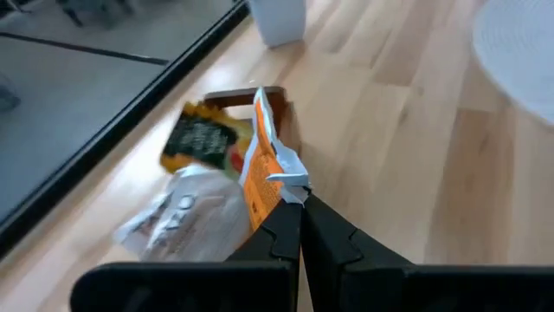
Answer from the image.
Between point (490, 220) and point (51, 39), the object deeper in the scene is point (51, 39).
When the white-and-orange tea sachet at (263, 169) and point (472, 111) are compared by distance to the camera, the closer is the white-and-orange tea sachet at (263, 169).
Of point (318, 116) and point (255, 82), the one sitting further away is point (255, 82).
Comparing point (538, 224) and point (55, 156), the more distant object is point (55, 156).
